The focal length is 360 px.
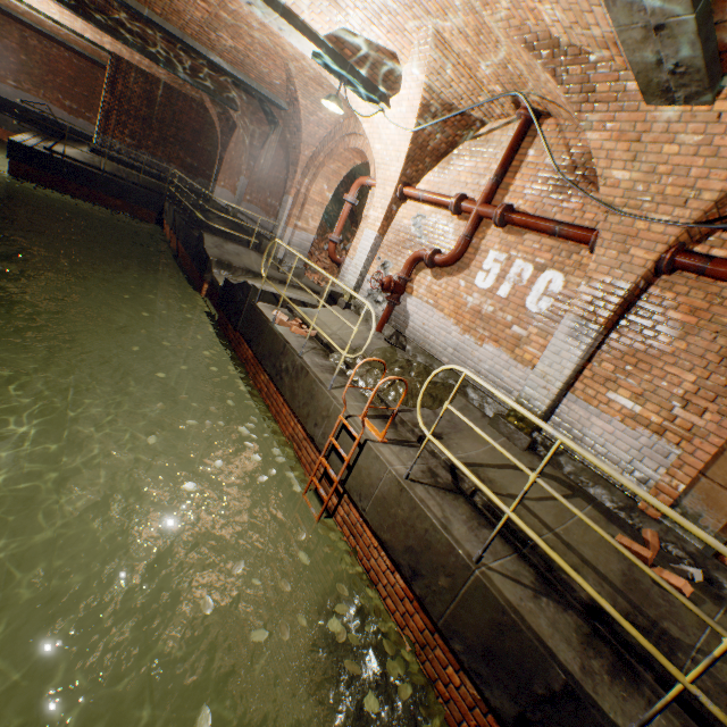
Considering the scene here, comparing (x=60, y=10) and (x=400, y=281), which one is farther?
(x=60, y=10)

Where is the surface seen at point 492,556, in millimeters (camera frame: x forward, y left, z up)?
(3260, -1156, -1727)

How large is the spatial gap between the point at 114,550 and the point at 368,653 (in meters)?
5.65

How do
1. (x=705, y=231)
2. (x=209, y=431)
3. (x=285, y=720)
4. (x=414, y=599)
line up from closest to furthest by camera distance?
(x=414, y=599) → (x=705, y=231) → (x=285, y=720) → (x=209, y=431)

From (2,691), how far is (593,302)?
9229 millimetres

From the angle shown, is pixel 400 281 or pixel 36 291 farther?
pixel 36 291

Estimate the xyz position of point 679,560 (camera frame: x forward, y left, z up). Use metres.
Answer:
(3.70, -3.22, -2.01)

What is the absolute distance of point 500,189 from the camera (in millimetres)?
6004

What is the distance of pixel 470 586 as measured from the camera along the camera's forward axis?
9.89 feet

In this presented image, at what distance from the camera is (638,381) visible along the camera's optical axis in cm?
424

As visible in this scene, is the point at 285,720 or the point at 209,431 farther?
the point at 209,431

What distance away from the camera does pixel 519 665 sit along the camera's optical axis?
104 inches

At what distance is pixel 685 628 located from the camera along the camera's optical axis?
3164mm

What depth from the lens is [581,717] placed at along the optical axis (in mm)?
2336

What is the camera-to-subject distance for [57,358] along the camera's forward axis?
37.7ft

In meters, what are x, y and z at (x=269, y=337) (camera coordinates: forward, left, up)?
(6.45, 1.66, 0.45)

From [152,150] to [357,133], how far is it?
42.2ft

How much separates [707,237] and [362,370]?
4.43 m

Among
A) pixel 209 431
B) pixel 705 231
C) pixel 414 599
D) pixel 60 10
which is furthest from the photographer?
pixel 60 10

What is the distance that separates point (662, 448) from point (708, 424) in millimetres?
512

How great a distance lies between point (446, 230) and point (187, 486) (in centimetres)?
586

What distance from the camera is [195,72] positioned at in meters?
12.2

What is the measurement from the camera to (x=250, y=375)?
700cm
